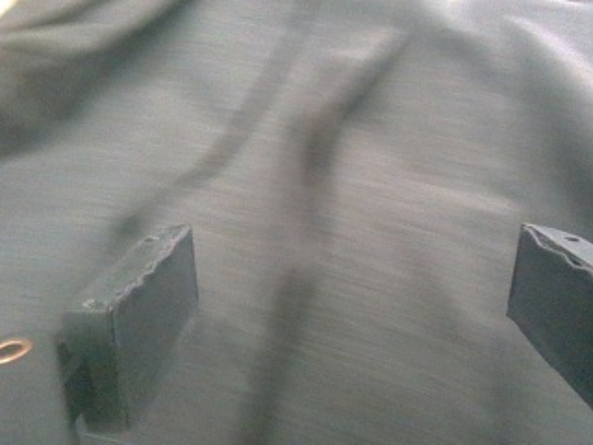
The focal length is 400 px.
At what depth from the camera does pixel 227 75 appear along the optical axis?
8.65 inches

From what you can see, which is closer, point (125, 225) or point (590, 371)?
point (590, 371)

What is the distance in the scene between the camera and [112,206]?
0.187 m

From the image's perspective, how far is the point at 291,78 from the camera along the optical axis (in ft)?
0.706

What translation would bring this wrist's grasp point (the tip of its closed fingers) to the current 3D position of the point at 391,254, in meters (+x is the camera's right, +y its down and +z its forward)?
(0.025, 0.007, 0.056)

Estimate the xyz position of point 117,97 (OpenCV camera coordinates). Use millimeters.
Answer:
(-94, -66, 218)

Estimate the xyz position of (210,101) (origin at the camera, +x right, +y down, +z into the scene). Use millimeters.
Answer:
(-44, -63, 212)

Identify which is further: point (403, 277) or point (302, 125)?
point (302, 125)

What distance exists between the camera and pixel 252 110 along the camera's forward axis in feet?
0.681

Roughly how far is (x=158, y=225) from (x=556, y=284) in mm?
153

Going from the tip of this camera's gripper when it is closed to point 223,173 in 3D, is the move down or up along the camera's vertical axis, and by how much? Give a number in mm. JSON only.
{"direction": "up", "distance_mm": 30}

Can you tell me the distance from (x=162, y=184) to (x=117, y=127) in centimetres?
4.5

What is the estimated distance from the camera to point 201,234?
0.179 m

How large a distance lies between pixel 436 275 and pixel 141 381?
12.3 centimetres

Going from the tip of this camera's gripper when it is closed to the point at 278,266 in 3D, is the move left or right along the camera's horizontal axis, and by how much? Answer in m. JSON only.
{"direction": "left", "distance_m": 0.022}

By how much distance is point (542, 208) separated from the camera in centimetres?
17.1

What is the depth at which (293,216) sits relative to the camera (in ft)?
0.590

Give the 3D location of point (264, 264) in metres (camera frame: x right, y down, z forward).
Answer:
(-0.013, 0.018, 0.171)

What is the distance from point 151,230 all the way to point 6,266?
0.202 feet

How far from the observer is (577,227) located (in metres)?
0.166

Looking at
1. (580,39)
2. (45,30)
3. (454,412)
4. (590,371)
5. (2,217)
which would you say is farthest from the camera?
(45,30)

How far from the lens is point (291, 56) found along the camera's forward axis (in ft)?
0.730

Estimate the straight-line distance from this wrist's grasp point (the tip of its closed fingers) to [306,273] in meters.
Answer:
0.059

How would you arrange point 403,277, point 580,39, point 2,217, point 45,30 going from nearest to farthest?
point 403,277 → point 2,217 → point 580,39 → point 45,30

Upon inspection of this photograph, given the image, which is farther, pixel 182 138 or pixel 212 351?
pixel 182 138

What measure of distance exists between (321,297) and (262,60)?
13.7cm

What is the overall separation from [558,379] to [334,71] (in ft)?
0.572
